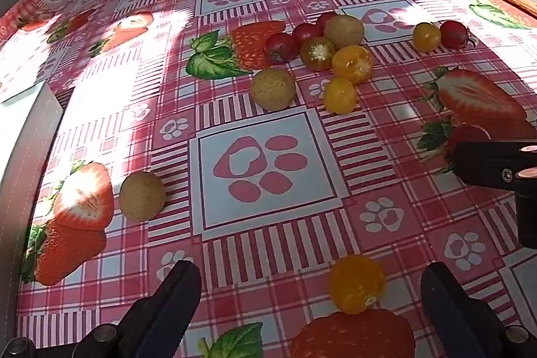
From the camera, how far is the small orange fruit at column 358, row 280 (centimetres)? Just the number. 11.8
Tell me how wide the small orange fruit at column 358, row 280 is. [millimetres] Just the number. 22
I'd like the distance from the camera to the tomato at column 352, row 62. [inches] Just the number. 7.4
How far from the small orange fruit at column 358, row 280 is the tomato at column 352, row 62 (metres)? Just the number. 0.126
